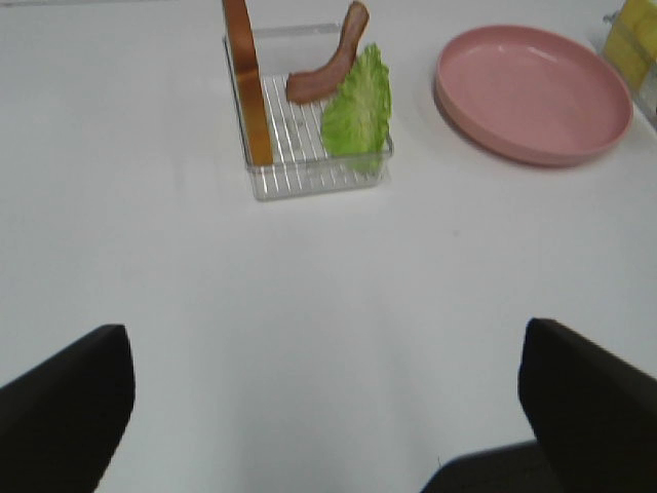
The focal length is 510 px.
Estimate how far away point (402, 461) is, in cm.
34.4
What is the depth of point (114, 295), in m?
0.40
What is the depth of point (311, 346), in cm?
38.7
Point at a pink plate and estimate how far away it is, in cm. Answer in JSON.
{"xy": [530, 92], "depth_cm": 57.7}
